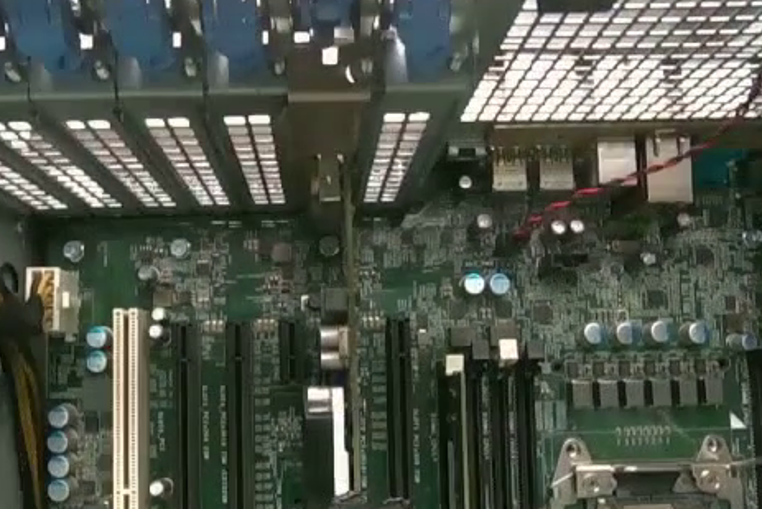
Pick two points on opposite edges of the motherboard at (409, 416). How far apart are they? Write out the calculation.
Physical size ~ 27.1 cm
Edge pixels: (49, 420), (751, 414)
Size in the image = sqrt((751 - 49)**2 + (420 - 414)**2) = 702 px
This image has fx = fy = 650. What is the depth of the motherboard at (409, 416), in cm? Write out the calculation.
Depth = focal length * physical size / size in the image = 650 * 27.1 / 702 = 25.1 cm
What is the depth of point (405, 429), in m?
0.248
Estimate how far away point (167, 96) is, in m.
0.150
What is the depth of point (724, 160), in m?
0.251
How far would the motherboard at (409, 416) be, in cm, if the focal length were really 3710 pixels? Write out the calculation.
Depth = focal length * physical size / size in the image = 3710 * 27.1 / 702 = 143.2 cm
